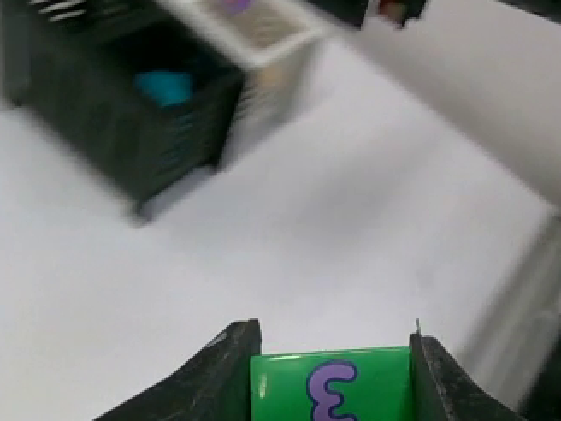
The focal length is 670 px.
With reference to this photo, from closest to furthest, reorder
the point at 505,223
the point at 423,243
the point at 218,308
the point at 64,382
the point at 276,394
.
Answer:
the point at 276,394
the point at 64,382
the point at 218,308
the point at 423,243
the point at 505,223

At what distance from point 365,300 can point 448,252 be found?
4.96 inches

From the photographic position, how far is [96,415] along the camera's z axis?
49.4 cm

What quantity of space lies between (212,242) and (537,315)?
0.347 metres

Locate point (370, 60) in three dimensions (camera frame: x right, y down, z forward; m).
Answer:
(0.115, -0.187, 0.858)

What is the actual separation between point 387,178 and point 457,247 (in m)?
0.107

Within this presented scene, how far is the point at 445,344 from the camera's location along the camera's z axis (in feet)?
2.028

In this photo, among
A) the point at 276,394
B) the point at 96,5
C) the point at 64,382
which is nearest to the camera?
the point at 276,394

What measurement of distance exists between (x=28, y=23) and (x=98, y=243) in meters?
0.179

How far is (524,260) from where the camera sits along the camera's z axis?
28.33 inches

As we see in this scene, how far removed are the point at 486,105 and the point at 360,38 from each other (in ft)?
0.625

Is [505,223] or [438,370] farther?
[505,223]

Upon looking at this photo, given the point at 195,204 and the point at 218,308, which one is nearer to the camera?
the point at 218,308

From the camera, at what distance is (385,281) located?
25.40 inches

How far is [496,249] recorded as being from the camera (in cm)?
71.7

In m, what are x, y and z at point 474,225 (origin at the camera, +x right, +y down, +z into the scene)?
(0.216, 0.016, 0.730)

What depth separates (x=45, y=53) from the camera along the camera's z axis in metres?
0.563

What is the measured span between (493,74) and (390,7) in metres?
0.549

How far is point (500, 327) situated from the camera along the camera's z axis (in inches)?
25.70

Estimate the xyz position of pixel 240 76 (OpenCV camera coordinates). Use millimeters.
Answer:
(-31, -108, 566)

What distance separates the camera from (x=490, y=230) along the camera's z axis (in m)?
0.733

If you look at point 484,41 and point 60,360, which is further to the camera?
point 484,41

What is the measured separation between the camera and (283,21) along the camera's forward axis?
0.653 metres
